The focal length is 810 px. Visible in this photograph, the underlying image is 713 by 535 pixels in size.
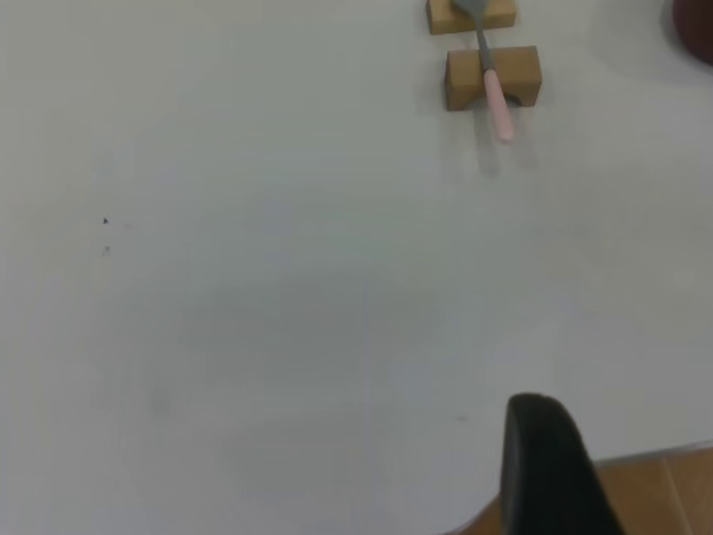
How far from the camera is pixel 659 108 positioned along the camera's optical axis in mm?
566

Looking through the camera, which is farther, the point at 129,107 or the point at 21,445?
the point at 129,107

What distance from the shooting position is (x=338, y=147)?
56.2 cm

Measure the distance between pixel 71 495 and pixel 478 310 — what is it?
261 millimetres

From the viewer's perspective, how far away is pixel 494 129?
56.4cm

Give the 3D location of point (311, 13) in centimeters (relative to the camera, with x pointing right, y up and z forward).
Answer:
(-3.3, 19.1, 61.4)

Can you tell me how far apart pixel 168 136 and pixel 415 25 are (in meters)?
0.199

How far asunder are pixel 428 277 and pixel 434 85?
0.496 feet

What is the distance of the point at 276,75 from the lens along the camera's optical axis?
59.0 centimetres

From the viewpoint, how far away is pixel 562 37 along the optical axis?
1.956 ft

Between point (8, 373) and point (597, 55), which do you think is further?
point (597, 55)

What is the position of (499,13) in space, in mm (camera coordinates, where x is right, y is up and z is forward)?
(103, 184, 592)

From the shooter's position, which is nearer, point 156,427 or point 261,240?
point 156,427

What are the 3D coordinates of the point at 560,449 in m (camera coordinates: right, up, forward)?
(0.026, -0.023, 0.104)

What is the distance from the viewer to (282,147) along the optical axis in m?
0.563

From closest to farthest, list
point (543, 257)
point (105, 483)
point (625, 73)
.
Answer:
point (105, 483)
point (543, 257)
point (625, 73)

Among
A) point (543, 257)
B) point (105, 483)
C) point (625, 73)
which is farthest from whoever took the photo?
point (625, 73)

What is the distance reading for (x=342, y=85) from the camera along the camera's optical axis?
584mm

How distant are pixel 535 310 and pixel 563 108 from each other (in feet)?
0.511

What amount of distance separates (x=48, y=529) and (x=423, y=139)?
33.6 centimetres

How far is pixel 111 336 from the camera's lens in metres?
0.505

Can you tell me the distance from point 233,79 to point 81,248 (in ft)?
0.535

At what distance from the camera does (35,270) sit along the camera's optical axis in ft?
1.729
